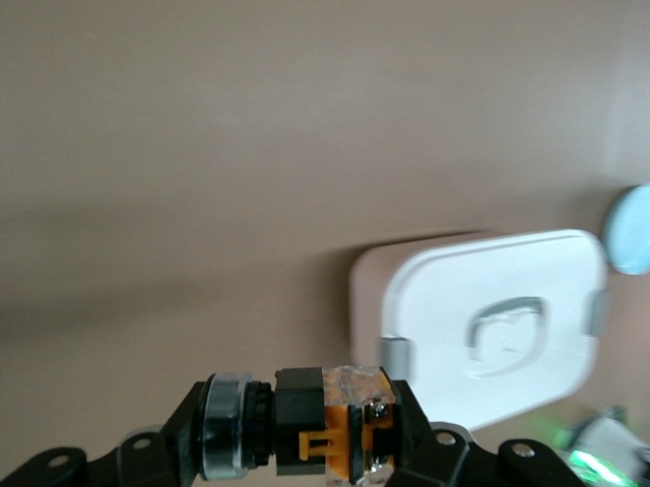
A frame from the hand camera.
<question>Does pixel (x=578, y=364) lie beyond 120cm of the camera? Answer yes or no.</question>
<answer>no</answer>
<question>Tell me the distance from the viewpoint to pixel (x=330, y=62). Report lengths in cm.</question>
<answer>Close to 48.0cm.</answer>
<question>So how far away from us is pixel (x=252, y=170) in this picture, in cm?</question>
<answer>Around 47.4cm.</answer>
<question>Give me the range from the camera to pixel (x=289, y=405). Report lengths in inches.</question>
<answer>Pixel (x=289, y=405) sits about 5.0in away.</answer>
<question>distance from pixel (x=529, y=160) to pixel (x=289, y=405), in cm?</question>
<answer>The distance is about 64.4cm.</answer>
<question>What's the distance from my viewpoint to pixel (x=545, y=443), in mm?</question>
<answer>I'd estimate 858mm.</answer>
